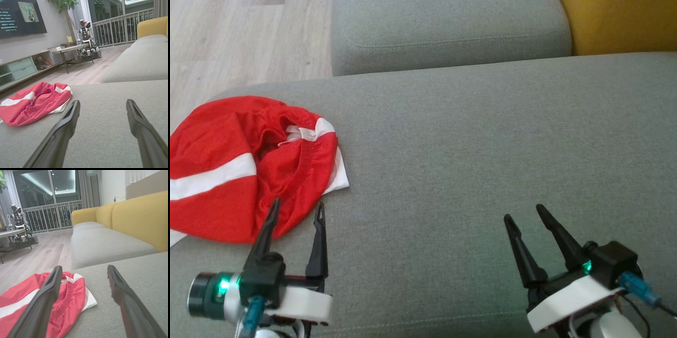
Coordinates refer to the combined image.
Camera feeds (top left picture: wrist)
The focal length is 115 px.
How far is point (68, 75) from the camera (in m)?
2.316
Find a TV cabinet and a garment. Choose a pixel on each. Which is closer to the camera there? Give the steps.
TV cabinet: pixel (10, 72), depth ≈ 191.0 cm
Garment: pixel (33, 102), depth ≈ 42.8 cm
Compare the depths: 42.8 < 191.0
Answer: garment
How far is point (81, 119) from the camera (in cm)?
33.1
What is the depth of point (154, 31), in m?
2.513
